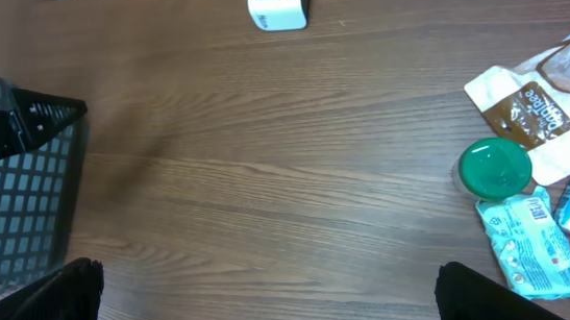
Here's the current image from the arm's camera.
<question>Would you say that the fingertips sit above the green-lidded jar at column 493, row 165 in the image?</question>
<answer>no</answer>
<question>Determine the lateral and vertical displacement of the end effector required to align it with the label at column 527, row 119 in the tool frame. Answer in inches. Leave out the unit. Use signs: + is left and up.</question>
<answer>(-11.9, -2.3)</answer>
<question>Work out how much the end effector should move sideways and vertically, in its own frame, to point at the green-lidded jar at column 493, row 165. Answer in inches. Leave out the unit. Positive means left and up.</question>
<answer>(-9.0, -3.4)</answer>
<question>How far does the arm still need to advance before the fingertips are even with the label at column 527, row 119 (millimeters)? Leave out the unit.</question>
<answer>316</answer>
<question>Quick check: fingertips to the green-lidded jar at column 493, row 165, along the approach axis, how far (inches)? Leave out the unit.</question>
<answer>9.8</answer>
